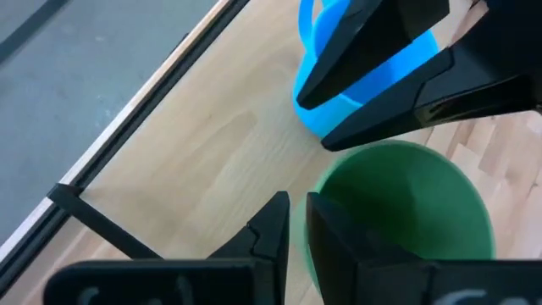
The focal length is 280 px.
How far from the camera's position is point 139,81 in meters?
1.309

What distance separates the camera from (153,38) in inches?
53.98

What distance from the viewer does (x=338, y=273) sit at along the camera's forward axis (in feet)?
0.223

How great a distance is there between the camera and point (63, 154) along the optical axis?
3.949ft

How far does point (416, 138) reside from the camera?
43.6cm

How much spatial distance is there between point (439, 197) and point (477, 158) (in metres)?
0.386

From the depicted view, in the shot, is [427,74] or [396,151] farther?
[396,151]

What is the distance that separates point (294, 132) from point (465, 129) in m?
0.348

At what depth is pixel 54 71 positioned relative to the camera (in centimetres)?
129.0

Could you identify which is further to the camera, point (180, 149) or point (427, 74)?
point (180, 149)

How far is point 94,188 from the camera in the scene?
0.239 m

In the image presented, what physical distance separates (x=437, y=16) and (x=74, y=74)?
158.8cm

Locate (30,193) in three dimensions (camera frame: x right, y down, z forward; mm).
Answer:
(-1033, 162, 1156)

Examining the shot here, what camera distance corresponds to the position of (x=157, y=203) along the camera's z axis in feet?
0.796

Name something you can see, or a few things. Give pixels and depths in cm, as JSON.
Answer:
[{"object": "green cup", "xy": [406, 202], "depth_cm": 15.6}]

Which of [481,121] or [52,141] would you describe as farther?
[52,141]

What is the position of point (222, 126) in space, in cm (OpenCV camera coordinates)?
(-4.9, -2.8, 26.4)

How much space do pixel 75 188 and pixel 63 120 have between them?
130.9 cm
